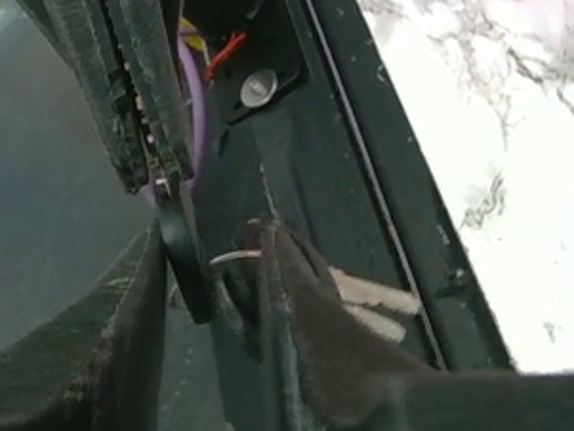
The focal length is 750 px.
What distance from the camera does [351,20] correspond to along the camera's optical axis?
1.616 feet

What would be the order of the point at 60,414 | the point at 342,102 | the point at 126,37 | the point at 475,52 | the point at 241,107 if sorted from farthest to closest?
1. the point at 241,107
2. the point at 342,102
3. the point at 475,52
4. the point at 126,37
5. the point at 60,414

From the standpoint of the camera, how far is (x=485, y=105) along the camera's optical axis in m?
0.401

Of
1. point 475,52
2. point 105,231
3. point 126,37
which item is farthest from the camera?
point 105,231

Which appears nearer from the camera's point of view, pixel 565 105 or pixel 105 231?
pixel 565 105

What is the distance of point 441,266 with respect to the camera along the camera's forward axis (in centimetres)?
38.5

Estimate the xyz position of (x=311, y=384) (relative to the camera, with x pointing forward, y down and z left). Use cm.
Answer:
(7.4, 1.6, -0.2)

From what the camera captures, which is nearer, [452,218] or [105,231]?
[452,218]

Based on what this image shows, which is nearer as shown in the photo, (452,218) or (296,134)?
(452,218)

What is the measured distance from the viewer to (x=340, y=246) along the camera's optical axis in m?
0.426

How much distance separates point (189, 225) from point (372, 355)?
6.2cm

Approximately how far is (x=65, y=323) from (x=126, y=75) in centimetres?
4.4

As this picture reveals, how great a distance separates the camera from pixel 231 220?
1.579ft

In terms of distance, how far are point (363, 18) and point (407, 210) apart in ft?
0.487

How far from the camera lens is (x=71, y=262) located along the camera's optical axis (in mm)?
570

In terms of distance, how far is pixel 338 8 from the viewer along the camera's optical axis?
0.504 metres

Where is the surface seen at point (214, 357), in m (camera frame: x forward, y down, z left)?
(0.448, 0.083, 0.043)

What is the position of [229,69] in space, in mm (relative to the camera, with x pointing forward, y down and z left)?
(536, -106, 42)

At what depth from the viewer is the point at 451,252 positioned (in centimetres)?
38.5

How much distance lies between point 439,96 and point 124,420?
354 millimetres

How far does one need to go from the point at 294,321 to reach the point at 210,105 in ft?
1.481

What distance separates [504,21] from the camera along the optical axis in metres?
0.414

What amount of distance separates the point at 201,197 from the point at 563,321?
9.88 inches
